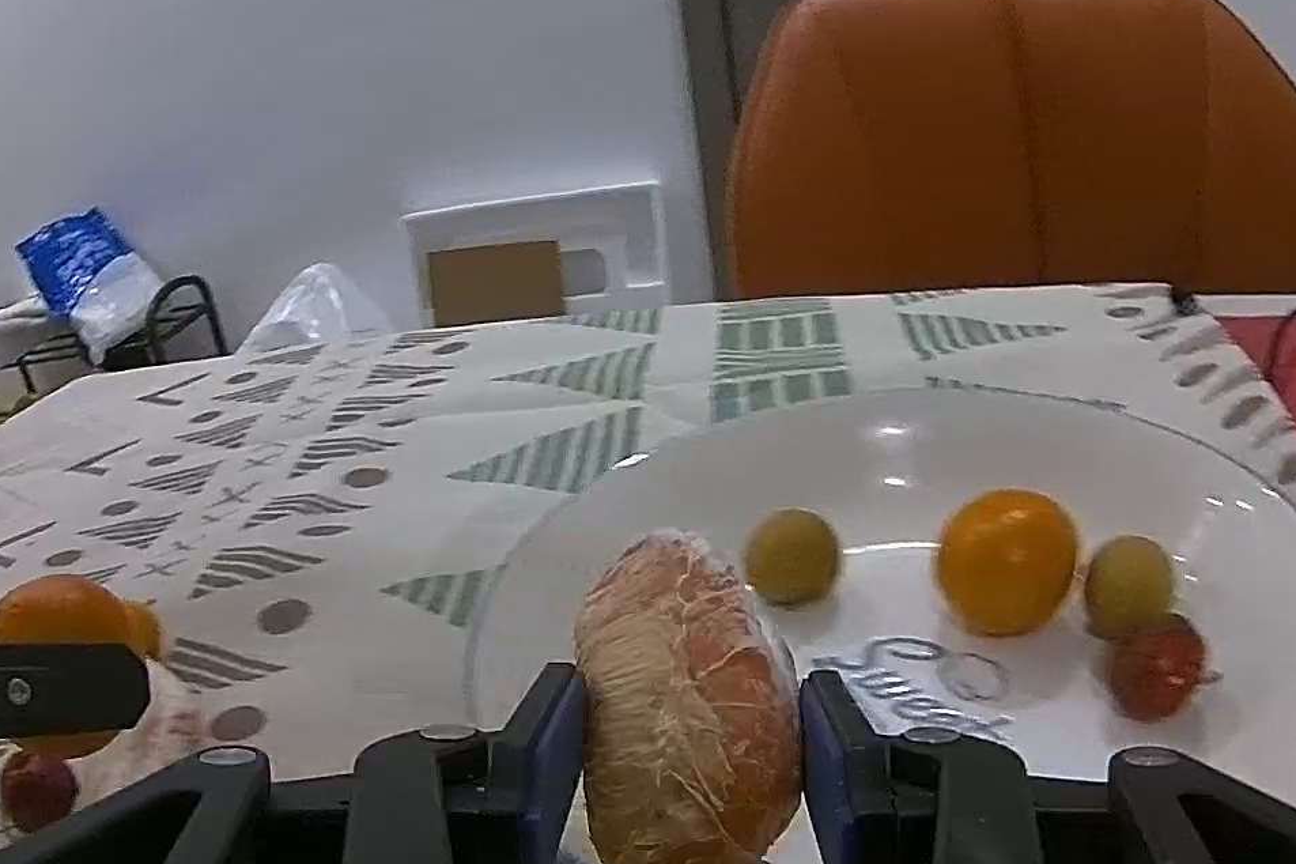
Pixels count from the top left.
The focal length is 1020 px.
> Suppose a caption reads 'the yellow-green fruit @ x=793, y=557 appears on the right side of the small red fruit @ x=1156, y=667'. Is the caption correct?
no
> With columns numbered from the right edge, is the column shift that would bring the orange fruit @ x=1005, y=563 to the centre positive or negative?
positive
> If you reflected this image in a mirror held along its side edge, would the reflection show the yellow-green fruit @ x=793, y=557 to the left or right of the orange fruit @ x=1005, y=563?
right
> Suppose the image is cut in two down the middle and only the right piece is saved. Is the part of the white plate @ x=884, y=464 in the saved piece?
yes
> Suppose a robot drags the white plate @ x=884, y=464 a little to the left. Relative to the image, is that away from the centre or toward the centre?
toward the centre
